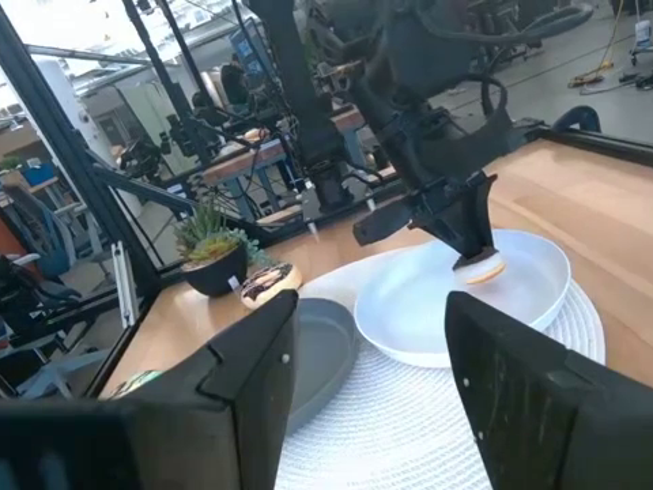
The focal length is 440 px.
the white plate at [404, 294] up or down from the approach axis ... down
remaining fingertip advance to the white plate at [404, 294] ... 31.3 centimeters
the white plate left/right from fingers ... 6.0 centimeters right
